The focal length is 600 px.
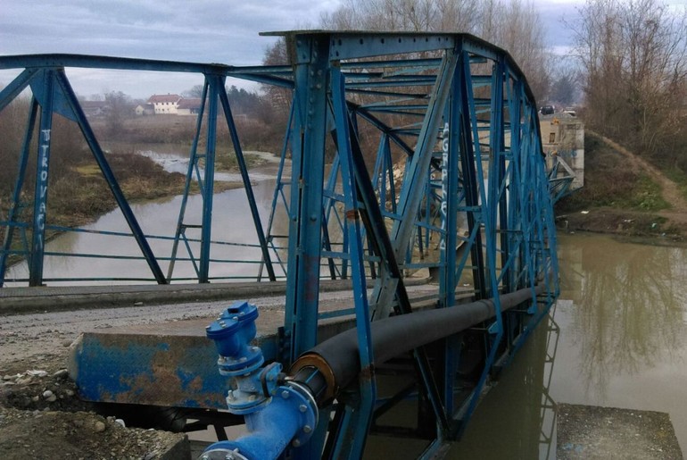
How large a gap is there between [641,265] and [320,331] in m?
19.0

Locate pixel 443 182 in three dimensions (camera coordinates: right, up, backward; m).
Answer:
(0.88, 0.41, -5.26)

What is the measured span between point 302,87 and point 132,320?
107 inches

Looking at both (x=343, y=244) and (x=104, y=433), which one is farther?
(x=343, y=244)

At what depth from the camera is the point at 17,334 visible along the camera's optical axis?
4.20m

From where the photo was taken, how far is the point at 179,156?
2227 inches

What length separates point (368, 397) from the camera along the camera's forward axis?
3.09 metres

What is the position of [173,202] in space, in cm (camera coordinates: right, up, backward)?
(-927, 151, -3272)

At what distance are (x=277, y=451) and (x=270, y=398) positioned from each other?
0.97 ft

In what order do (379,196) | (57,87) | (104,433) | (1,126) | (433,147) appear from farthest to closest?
1. (1,126)
2. (379,196)
3. (57,87)
4. (433,147)
5. (104,433)

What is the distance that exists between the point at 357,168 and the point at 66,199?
2661 centimetres

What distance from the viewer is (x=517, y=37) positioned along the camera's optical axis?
44.7 metres

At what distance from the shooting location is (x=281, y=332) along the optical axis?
305 cm

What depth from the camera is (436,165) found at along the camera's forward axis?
15.0 meters

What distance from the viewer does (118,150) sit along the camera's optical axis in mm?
48469

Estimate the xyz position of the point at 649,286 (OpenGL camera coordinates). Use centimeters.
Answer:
(879, -161, -1722)

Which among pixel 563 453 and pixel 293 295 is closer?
pixel 293 295

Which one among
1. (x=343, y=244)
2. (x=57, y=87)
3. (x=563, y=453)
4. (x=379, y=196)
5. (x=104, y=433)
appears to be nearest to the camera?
(x=104, y=433)

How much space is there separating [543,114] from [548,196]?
25528mm

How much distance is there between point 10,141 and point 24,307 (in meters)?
23.8

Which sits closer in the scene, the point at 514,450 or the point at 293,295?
the point at 293,295

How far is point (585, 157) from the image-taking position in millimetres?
31688

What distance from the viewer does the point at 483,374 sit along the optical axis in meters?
6.28
